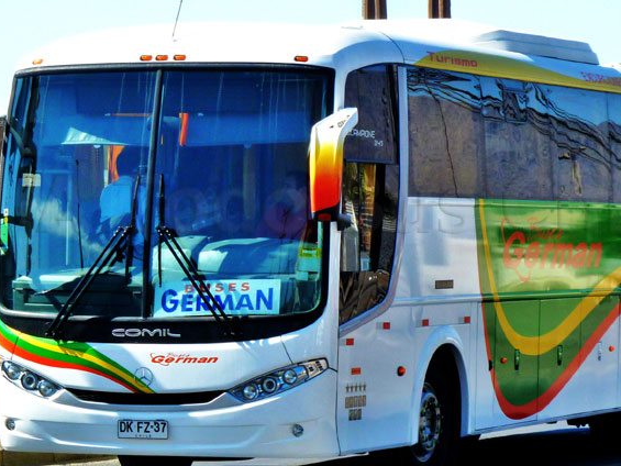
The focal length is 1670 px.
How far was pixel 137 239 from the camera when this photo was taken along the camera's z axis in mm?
11032

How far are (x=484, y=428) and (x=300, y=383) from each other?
2.73 meters

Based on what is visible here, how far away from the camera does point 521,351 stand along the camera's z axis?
13.8 m

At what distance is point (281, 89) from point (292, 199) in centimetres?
76

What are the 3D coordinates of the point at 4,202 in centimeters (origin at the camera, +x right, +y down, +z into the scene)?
(-209, -21, 1151)

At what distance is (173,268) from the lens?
36.0 ft

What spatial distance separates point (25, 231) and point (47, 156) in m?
0.53

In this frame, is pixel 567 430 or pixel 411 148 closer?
pixel 411 148

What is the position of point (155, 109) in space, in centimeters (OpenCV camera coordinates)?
(-104, -83, 1121)

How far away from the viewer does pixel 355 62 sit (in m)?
11.4

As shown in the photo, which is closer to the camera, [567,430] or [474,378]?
[474,378]

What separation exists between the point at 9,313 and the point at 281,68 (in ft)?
8.16

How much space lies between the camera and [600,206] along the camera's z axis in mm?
15157

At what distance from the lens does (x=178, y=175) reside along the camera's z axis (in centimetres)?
1105

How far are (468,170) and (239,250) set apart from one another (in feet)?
9.05

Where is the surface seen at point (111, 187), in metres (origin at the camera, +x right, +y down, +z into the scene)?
(-1.33, -0.31, 11.19)

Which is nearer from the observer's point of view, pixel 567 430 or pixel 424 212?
pixel 424 212

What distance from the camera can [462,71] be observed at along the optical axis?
42.8 ft

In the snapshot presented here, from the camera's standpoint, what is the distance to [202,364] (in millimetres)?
10794

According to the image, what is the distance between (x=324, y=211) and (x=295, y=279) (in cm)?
50

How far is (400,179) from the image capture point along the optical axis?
1191 centimetres
